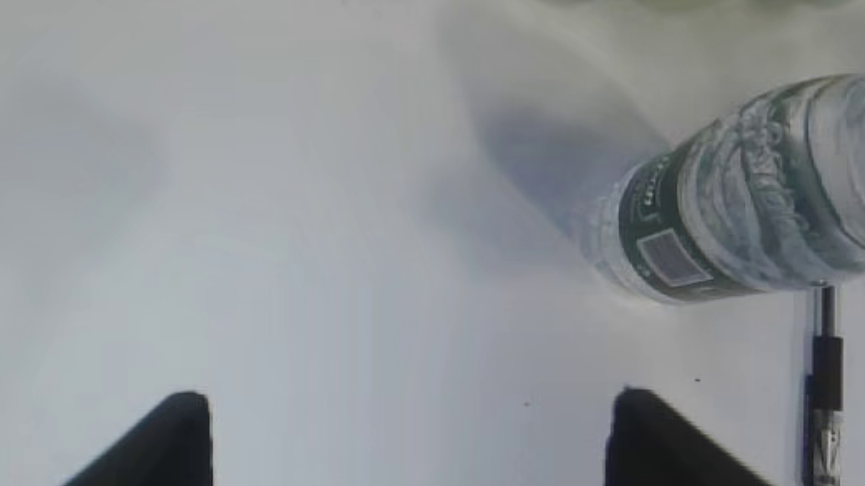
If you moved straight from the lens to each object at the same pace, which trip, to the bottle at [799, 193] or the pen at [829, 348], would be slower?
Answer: The pen.
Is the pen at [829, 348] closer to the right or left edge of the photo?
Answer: Right.
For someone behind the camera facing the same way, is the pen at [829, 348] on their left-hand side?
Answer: No.
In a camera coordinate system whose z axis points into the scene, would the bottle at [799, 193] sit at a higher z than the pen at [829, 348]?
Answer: No.
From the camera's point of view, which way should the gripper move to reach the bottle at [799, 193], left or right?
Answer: Right.
